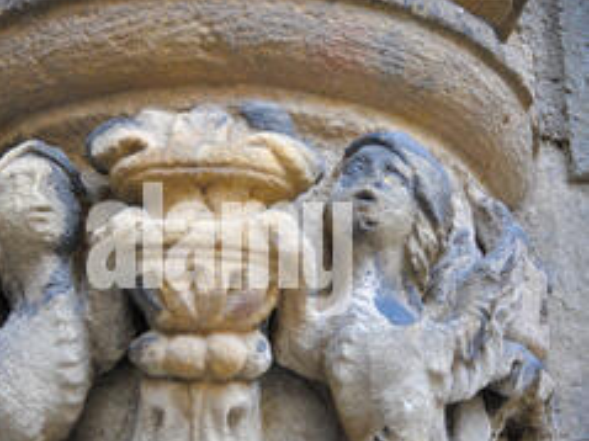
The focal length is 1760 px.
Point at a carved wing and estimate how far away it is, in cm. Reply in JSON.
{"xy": [479, 296], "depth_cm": 115.4}
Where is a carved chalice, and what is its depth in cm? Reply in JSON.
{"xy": [203, 284], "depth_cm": 105.5}
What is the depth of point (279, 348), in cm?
110.7
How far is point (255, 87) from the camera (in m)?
1.15
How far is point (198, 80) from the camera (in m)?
1.14
